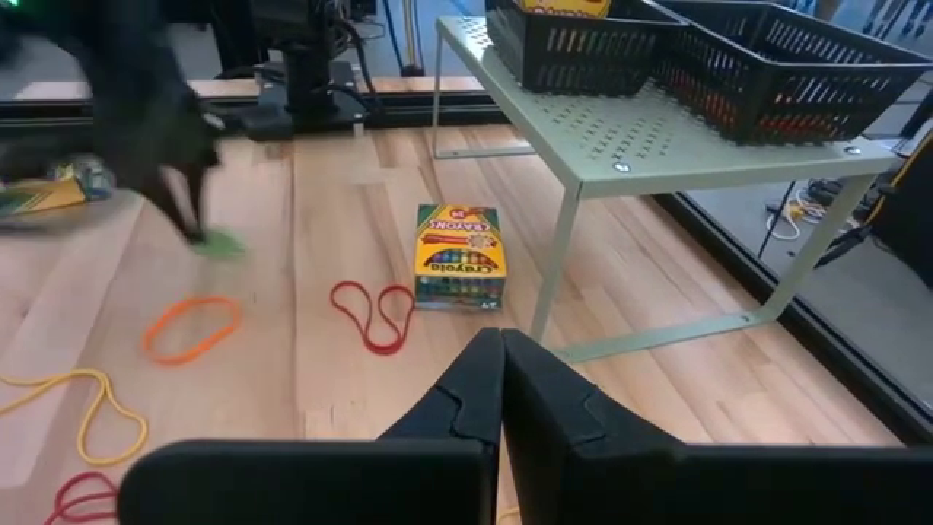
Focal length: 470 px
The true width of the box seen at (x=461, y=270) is 7.3 centimetres.
